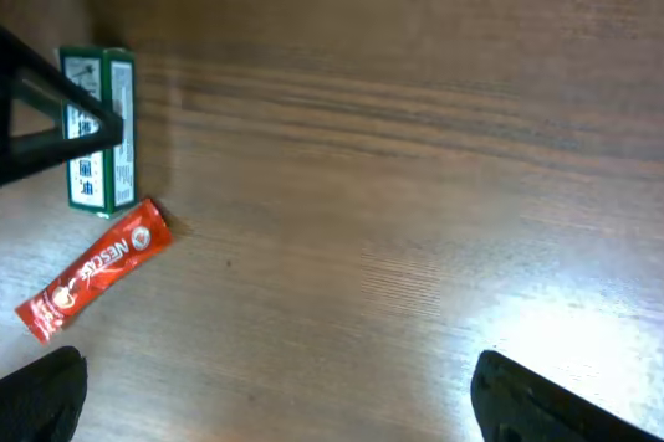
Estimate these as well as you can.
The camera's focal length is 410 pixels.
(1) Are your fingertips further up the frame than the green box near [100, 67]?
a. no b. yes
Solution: a
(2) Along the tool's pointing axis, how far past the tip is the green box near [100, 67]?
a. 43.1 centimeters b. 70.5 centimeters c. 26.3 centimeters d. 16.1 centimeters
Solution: d
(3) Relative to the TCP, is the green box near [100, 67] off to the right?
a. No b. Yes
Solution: a
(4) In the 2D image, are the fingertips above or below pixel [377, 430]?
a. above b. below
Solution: a
